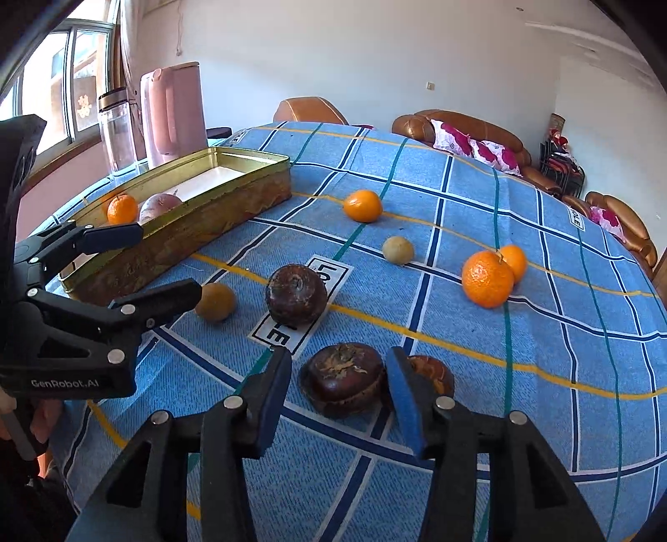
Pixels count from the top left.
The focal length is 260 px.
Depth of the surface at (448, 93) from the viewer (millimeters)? Roughly 2031 millimeters from the viewpoint.
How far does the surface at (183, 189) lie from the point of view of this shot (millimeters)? Somewhere near 314 millimeters.
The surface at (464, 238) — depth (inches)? Looks like 10.1 inches.
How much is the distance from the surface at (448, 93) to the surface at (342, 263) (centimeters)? approx 306.4 centimeters
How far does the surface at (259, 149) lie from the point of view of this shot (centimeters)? About 39.0 centimeters.
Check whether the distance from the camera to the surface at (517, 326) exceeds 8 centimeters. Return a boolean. true
